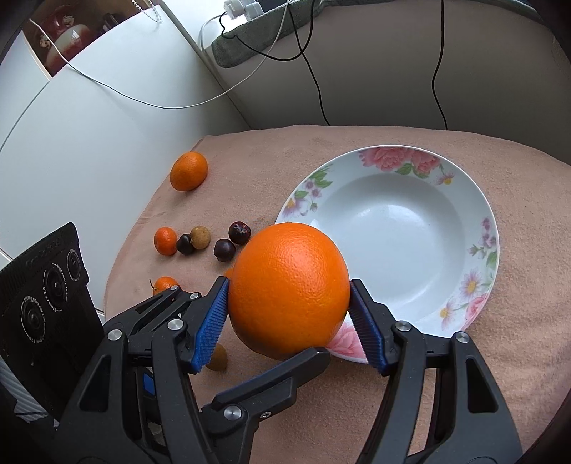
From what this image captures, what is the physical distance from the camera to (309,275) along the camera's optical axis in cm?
9.4

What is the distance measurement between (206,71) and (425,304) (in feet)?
2.041

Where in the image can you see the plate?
(489, 228)

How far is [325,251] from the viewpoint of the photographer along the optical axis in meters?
0.104

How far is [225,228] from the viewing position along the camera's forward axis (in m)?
0.267

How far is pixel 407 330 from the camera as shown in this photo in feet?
0.227

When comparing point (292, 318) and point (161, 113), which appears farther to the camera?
point (161, 113)

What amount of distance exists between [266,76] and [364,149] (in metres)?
0.350

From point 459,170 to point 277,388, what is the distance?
19.1 cm

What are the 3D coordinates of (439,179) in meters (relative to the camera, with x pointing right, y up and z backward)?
(0.127, 0.039, -0.148)

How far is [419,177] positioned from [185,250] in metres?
0.278

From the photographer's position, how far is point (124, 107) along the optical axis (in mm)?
307

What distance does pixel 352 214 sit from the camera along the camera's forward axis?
19.1cm

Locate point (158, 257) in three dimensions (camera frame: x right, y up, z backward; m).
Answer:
(-0.203, -0.050, -0.302)

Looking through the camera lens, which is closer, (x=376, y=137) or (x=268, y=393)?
(x=268, y=393)

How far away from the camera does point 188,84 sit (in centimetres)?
40.8

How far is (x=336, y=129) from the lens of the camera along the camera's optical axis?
0.276 m

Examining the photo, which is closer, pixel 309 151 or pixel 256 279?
pixel 256 279
